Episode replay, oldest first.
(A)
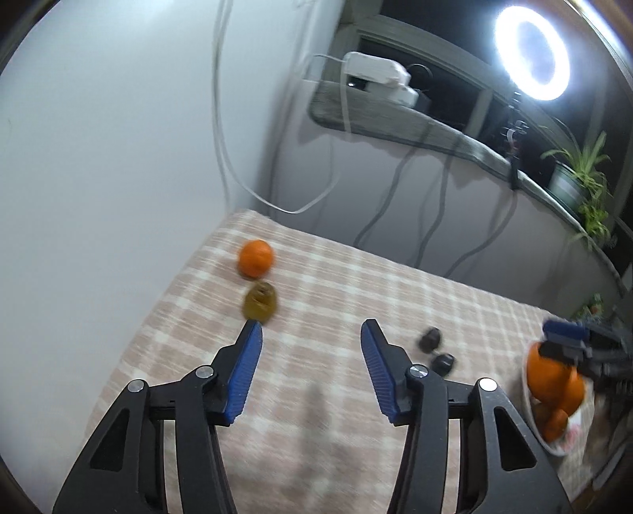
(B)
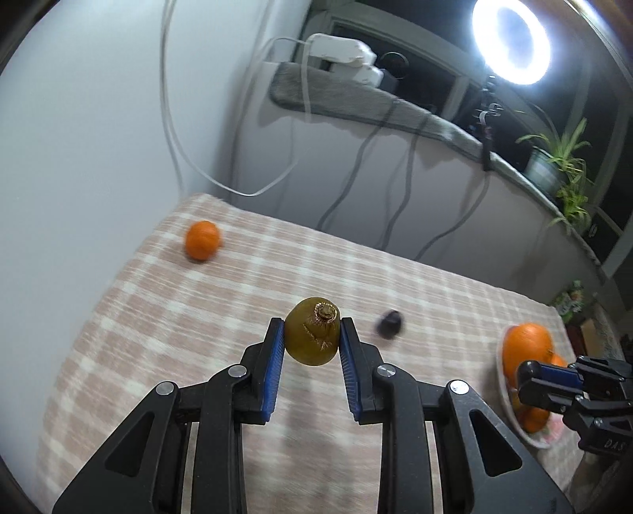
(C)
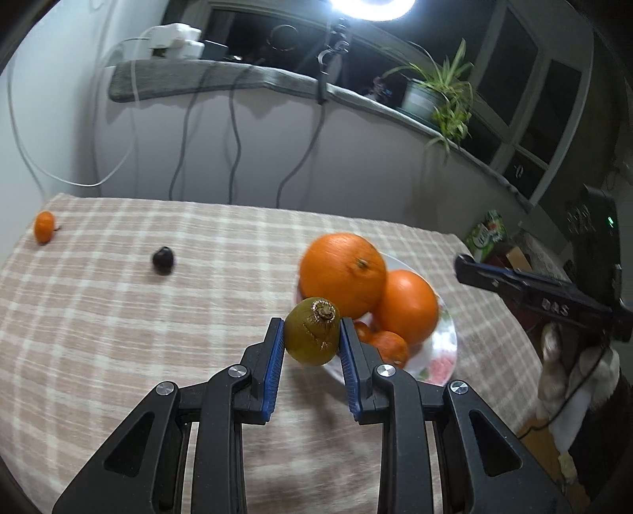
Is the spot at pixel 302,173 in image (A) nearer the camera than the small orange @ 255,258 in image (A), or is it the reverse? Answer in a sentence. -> Weighing the spot at pixel 302,173 in image (A) against the small orange @ 255,258 in image (A) for camera distance, the nearer is the small orange @ 255,258 in image (A).
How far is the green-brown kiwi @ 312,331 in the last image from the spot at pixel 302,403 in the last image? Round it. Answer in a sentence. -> The straight-line distance between the green-brown kiwi @ 312,331 in the last image and the spot at pixel 302,403 in the last image is 9 cm.
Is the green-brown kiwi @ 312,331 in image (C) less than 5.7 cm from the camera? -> No
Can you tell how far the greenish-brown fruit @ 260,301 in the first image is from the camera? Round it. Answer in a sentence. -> The photo places the greenish-brown fruit @ 260,301 in the first image at a depth of 20 cm.
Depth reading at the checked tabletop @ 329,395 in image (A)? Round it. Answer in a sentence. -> The photo places the checked tabletop @ 329,395 in image (A) at a depth of 17 cm.
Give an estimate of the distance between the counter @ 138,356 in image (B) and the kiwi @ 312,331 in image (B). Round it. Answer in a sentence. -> Taking depth into account, the counter @ 138,356 in image (B) and the kiwi @ 312,331 in image (B) are 13 cm apart.
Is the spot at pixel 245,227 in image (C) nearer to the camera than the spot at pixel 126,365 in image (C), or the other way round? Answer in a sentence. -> Comparing the spot at pixel 126,365 in image (C) with the spot at pixel 245,227 in image (C), the nearer to the camera is the spot at pixel 126,365 in image (C).
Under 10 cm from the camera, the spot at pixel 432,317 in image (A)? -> No
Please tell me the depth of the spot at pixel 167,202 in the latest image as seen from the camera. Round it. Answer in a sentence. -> In camera coordinates, the spot at pixel 167,202 in the latest image has a depth of 28 cm.
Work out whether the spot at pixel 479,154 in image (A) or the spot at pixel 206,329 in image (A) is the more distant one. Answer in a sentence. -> As for the spot at pixel 479,154 in image (A) and the spot at pixel 206,329 in image (A), the farther away is the spot at pixel 479,154 in image (A).
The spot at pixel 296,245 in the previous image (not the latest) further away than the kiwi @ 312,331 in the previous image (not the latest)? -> Yes
